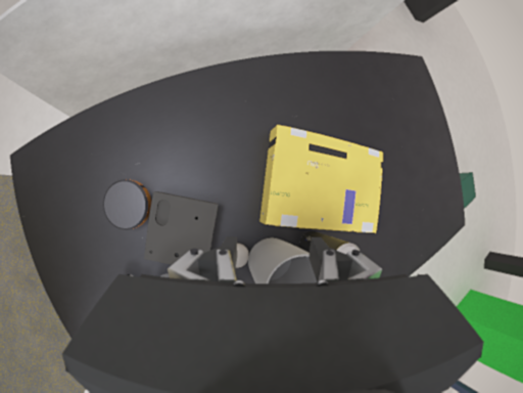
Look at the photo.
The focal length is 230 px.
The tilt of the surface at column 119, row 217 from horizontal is 0 degrees.
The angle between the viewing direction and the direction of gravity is 14 degrees.
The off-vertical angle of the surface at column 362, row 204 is 90 degrees.
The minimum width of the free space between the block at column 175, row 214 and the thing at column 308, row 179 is 8.2 centimetres.
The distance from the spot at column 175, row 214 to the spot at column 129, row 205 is 8.4 centimetres.
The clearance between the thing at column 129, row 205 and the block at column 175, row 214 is 0.9 centimetres.
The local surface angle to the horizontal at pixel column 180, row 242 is 0 degrees.
